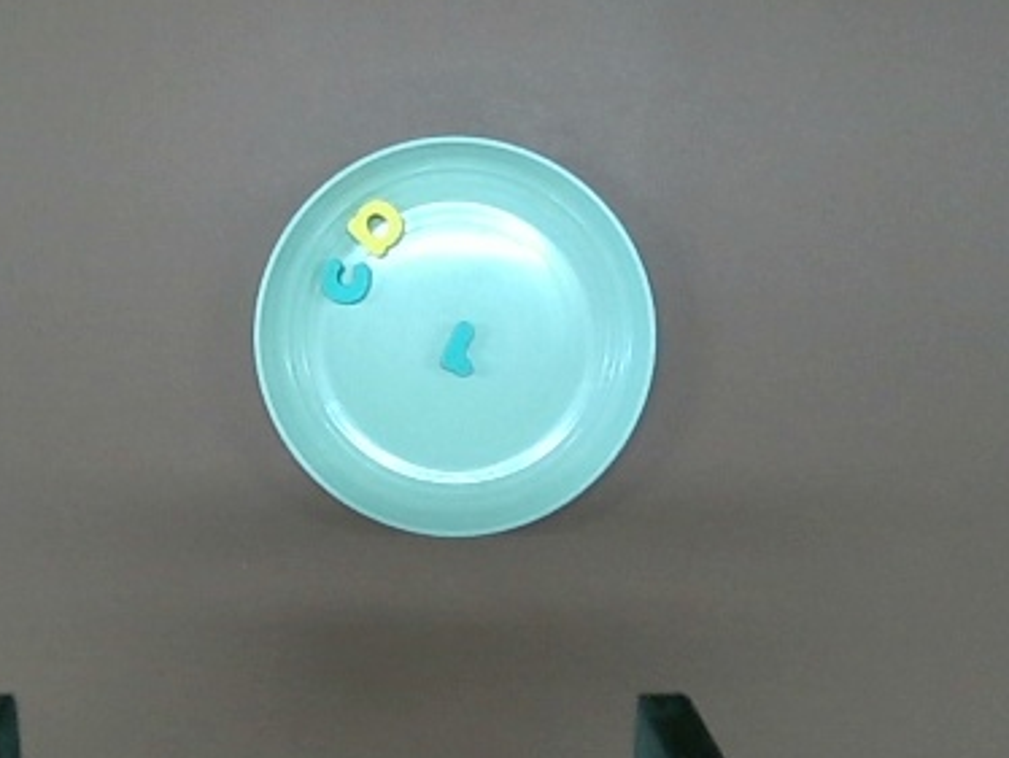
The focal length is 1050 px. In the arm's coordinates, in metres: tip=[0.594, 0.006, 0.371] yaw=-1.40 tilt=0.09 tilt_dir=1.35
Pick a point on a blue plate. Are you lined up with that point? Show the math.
Blue plate: at (457, 397)
Going straight down, the gripper lands at: (442, 404)
Offset right in the image ≈ 0.008 m
Offset up in the image ≈ 0.003 m
Image right, in the arm's axes = (cos(yaw), sin(yaw)) = (cos(-1.40), sin(-1.40)) = (0.170, -0.985)
Image up, in the arm's axes = (-sin(yaw), cos(yaw)) = (0.985, 0.170)
Move = offset right * image right + offset up * image up = 0.008 * (0.170, -0.985) + 0.003 * (0.985, 0.170) = (0.004, -0.007) m
New position = tip + move = (0.594, 0.006) + (0.004, -0.007) = (0.598, -0.001) m
Distance to move = sqrt(0.004^2 + (-0.007)^2) = 0.008 m
Lined up (within 0.02 m)? 0.008 < 0.02, so yes
